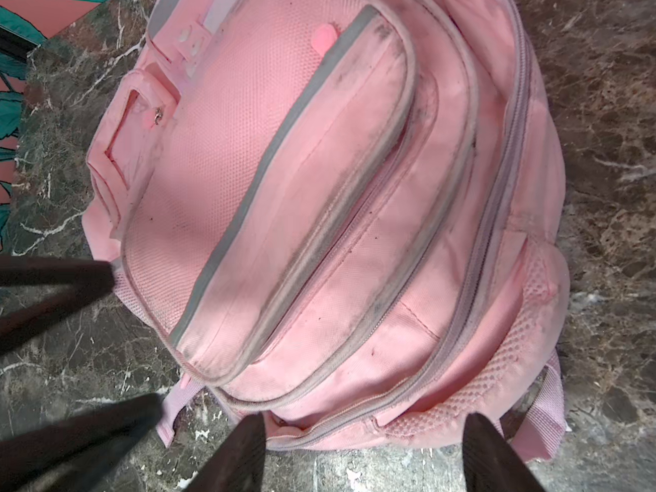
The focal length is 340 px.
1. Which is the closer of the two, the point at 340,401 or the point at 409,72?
The point at 409,72.
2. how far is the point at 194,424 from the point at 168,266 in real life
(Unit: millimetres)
191 millimetres.
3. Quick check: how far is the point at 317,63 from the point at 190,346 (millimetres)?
164 millimetres.
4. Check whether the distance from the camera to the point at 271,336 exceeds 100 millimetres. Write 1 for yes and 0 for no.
1
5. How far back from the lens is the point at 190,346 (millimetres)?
208 millimetres.
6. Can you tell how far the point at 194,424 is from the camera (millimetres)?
342 millimetres.
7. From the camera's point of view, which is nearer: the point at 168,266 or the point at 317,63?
The point at 317,63.
